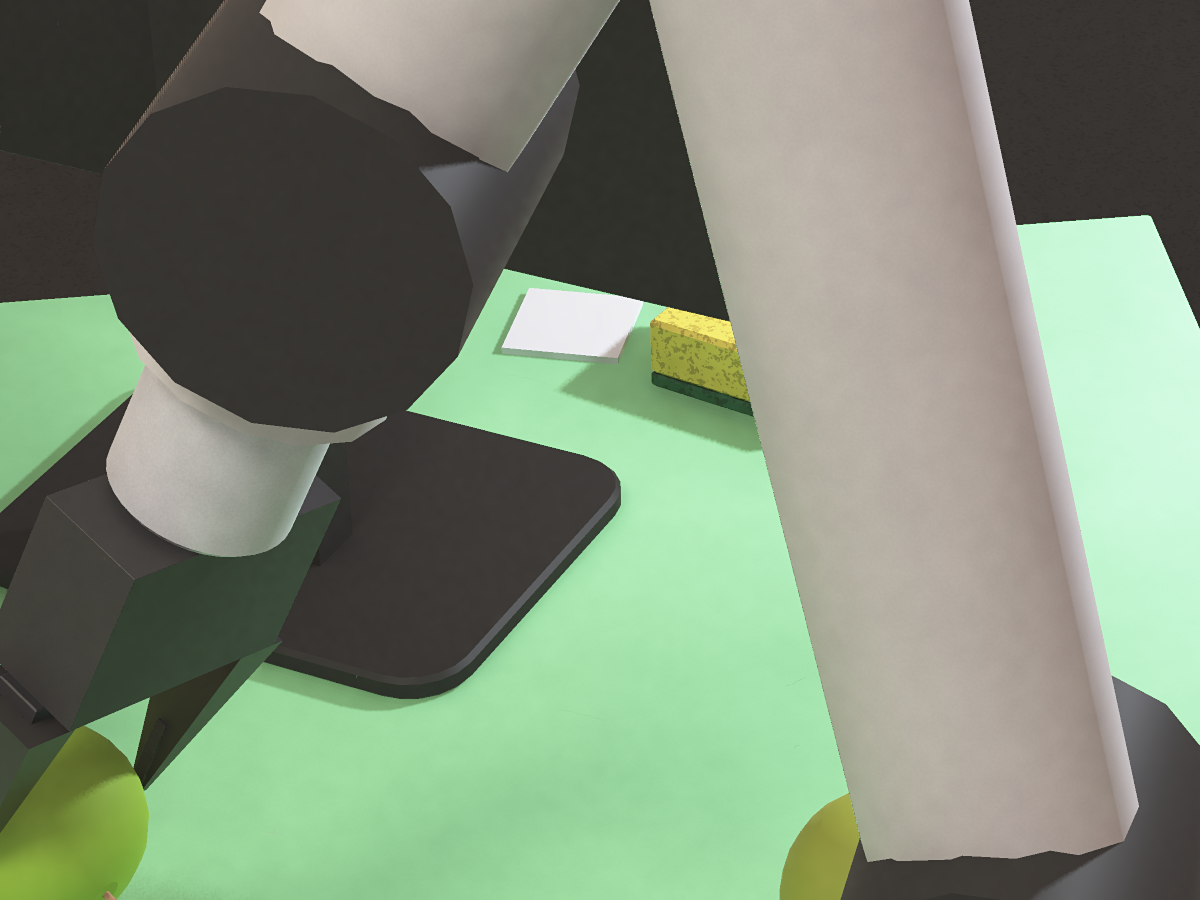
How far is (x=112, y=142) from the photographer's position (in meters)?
1.602

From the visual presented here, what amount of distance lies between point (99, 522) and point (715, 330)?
55.0cm

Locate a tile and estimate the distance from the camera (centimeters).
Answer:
[572, 326], 178.7 centimeters

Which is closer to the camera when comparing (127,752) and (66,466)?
(127,752)

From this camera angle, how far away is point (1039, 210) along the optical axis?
12.256 ft

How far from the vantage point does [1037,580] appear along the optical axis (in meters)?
1.150

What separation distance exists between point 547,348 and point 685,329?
0.074 metres

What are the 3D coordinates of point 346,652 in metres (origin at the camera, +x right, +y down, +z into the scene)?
(-0.096, 0.076, 1.578)

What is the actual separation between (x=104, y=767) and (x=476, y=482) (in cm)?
39.2

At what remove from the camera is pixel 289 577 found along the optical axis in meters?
1.278

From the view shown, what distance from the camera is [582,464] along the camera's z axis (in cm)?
168.3

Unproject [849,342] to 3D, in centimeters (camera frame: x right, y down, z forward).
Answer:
(6.6, -2.8, 110.2)

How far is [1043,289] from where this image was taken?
180.7 cm

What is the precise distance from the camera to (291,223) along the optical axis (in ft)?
3.667

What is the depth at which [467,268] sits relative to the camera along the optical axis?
1112mm

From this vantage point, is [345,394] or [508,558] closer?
[345,394]

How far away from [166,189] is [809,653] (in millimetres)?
524

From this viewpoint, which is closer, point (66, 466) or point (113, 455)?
point (113, 455)
